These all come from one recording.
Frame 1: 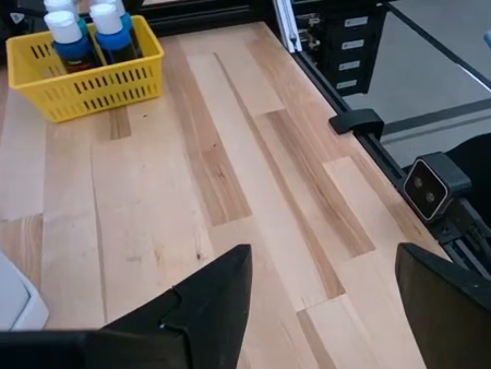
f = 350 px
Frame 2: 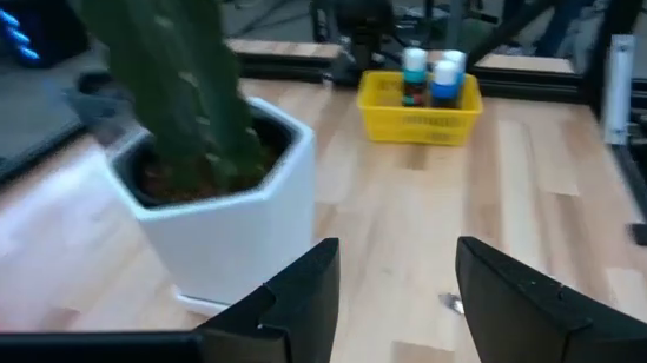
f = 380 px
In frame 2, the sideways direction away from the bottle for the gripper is left.
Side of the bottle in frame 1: left.
